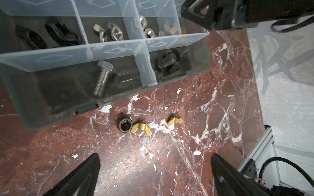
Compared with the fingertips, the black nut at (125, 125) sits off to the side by 2 in to the left.
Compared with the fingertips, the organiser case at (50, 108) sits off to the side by 6 in to the left.
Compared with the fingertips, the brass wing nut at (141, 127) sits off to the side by 1 in to the left.
